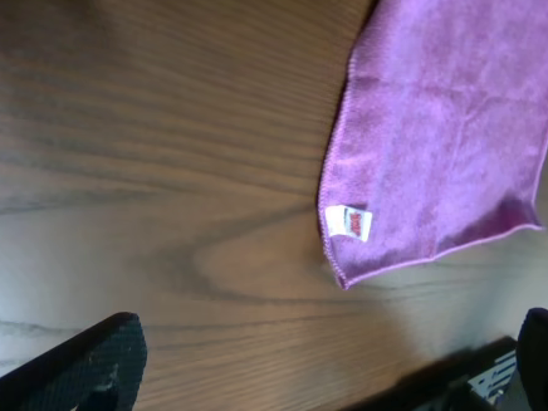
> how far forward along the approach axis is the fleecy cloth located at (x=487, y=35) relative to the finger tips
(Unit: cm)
26.5cm.
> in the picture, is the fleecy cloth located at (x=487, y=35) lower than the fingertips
No.
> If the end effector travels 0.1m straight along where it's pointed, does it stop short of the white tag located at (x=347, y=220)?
Yes.
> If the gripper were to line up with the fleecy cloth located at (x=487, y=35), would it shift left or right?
Right, judging by the image.
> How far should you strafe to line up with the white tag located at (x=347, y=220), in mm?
From here, 16mm right.
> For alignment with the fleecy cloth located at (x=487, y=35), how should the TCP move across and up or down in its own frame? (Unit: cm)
Move 12.7cm right and 3.8cm up.
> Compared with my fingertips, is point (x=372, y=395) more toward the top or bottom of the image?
Point (x=372, y=395) is closer to the bottom edge than the fingertips.
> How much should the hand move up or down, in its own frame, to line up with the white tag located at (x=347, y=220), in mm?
Shift 67mm down.
